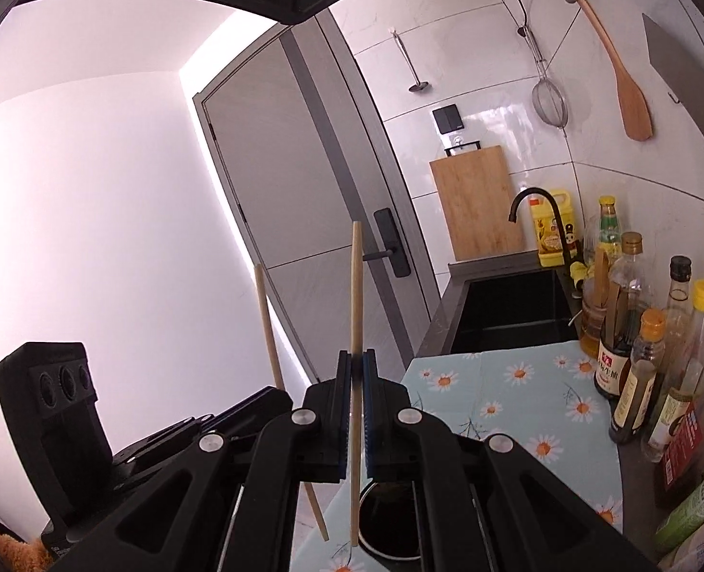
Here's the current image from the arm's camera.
1. Give me the depth of the point at (486,305). In inches, please.
37.1
2. What's the difference between how far the point at (477,256) is and how far the tabletop near (501,401) is from the camera in inches?
20.7
3. Distance, the point at (144,88) to the tabletop near (501,401) in inches?
77.4
4. The point at (486,305) to the point at (302,208), how far in inches?
34.1
5. 22 inches — is the point at (129,207) closer than that to the camera?
No
6. I need to know which of the point at (244,304) and the point at (302,208) is farther from the camera.
point at (244,304)
7. I'd like the distance from the camera to the point at (144,88). In inches, please.
40.0
